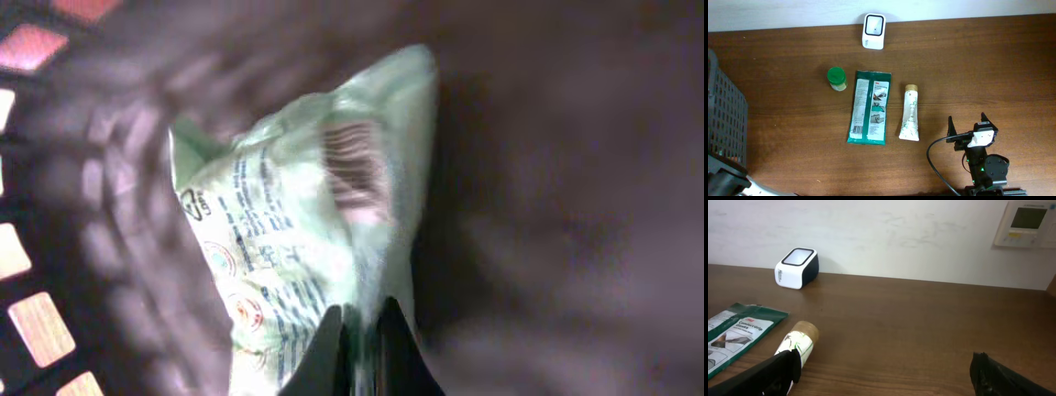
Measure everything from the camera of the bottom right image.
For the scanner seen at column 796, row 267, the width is 12.6 centimeters.
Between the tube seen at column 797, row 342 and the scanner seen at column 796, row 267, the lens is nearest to the tube.
